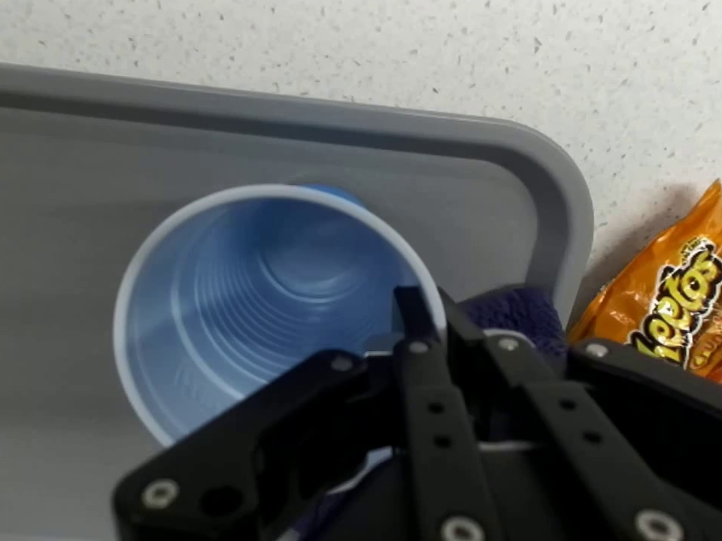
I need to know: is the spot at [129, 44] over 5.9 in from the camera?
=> yep
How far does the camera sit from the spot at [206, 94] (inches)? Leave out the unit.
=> 9
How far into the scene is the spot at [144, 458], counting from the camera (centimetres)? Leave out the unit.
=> 32
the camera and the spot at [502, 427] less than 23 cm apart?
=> yep
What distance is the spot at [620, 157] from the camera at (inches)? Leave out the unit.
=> 10
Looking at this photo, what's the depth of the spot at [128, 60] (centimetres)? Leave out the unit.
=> 23
